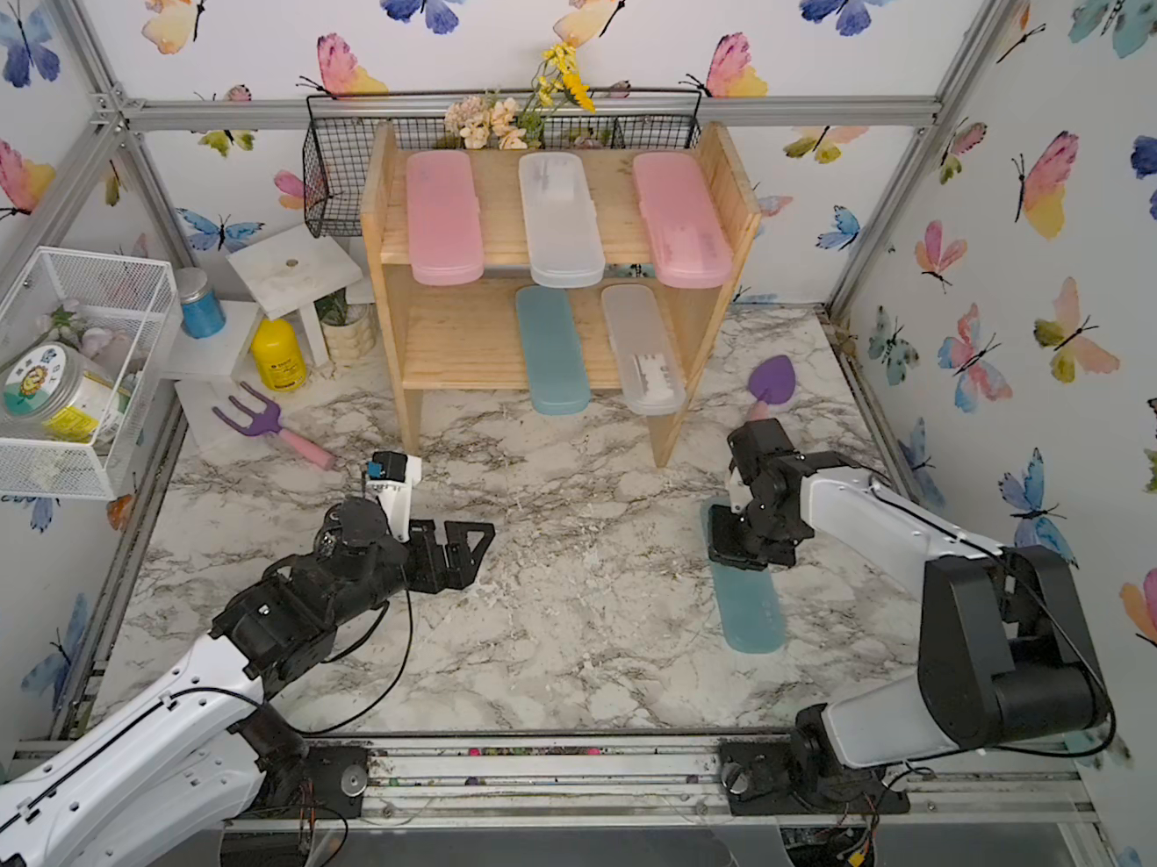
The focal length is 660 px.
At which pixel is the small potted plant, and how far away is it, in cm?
(348, 329), 109.3 cm
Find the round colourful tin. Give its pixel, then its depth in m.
(46, 379), 0.644 m
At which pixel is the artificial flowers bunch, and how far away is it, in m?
(478, 123), 0.839 m
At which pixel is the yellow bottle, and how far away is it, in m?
(277, 359), 1.035 m
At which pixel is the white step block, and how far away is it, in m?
(200, 369), 0.967 m
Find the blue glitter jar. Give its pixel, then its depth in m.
(203, 313), 0.962 m
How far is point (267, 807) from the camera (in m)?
0.664
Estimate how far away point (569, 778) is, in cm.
76.7
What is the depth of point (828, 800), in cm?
68.7
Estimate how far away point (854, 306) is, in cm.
122.5
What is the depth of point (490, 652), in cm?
85.1
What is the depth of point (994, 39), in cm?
86.2
